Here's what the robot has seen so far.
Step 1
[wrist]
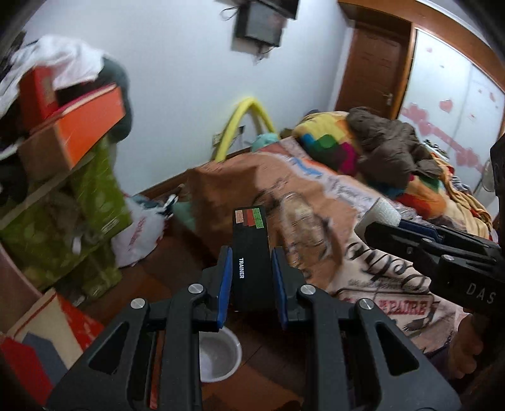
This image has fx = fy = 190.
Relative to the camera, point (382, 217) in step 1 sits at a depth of 12 cm.
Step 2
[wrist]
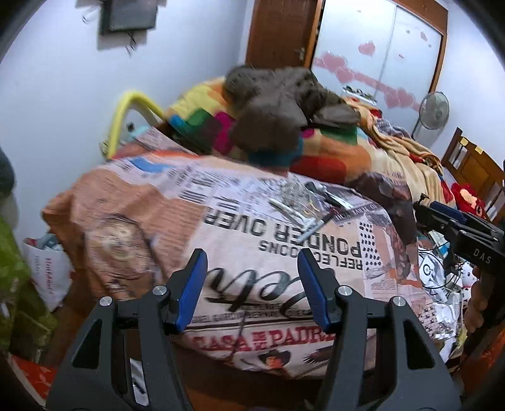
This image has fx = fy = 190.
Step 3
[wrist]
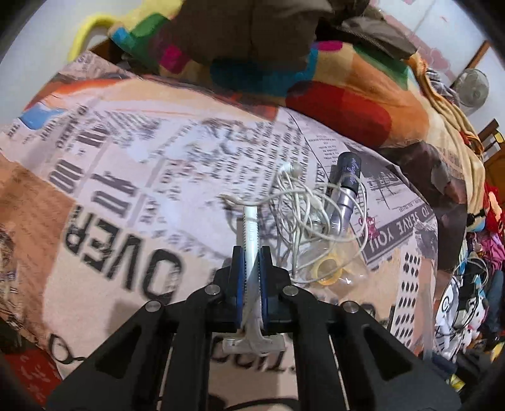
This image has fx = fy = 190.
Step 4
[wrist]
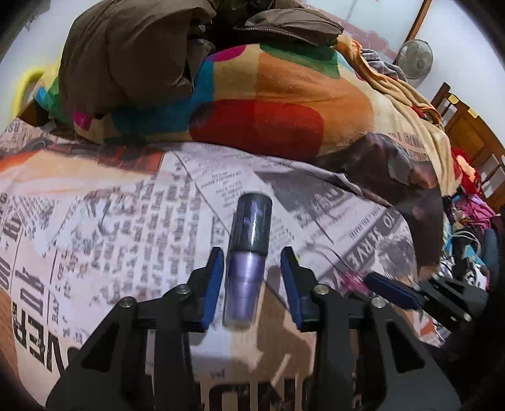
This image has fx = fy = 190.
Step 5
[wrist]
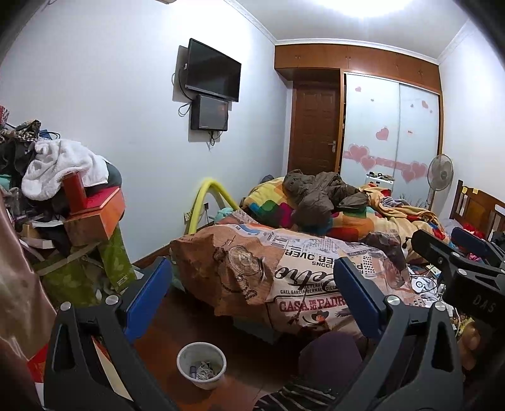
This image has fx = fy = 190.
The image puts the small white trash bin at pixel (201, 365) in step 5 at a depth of 61 cm.
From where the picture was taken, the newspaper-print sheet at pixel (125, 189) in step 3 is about 14 cm away.
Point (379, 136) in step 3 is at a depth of 25 cm.
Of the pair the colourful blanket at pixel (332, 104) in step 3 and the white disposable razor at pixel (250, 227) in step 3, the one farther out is the colourful blanket.
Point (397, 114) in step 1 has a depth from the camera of 161 cm.
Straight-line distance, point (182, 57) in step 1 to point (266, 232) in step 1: 105 cm.
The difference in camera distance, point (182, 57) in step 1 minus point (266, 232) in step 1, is 61 cm.
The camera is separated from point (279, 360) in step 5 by 69 cm.
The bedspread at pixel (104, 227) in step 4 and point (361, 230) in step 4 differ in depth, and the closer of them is the bedspread at pixel (104, 227) in step 4.
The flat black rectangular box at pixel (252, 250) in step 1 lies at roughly 12 cm from the camera.
